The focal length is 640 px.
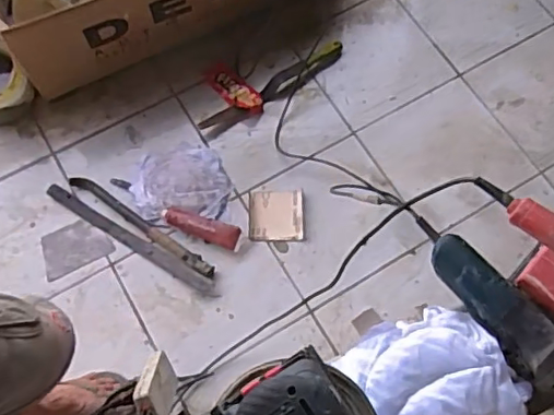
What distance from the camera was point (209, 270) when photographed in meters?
1.369

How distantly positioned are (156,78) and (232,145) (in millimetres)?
266

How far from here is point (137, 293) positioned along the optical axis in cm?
137.4

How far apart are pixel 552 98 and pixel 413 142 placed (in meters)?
0.358

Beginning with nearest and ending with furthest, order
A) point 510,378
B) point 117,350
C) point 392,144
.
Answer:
1. point 510,378
2. point 117,350
3. point 392,144

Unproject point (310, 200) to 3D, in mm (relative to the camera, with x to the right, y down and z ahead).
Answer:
(77, -16, 1440)

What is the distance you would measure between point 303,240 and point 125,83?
59.3cm

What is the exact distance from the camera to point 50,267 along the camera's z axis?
55.69 inches

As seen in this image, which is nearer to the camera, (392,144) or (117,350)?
(117,350)

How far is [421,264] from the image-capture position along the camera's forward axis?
4.404ft

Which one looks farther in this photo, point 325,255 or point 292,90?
point 292,90

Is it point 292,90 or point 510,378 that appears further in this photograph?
point 292,90

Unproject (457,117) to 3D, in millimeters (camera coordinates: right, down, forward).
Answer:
(430, -215, 1499)

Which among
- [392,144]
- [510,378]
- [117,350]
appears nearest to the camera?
[510,378]

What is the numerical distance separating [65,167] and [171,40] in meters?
0.387

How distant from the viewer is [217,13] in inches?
59.44

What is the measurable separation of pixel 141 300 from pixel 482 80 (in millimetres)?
953

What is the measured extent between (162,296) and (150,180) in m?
0.272

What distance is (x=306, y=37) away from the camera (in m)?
1.621

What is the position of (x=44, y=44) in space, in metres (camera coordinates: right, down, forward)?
(-0.498, -0.351, 1.401)

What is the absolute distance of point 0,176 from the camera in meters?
1.518

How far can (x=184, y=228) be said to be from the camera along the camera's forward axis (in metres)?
1.406

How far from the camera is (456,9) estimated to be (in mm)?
1628
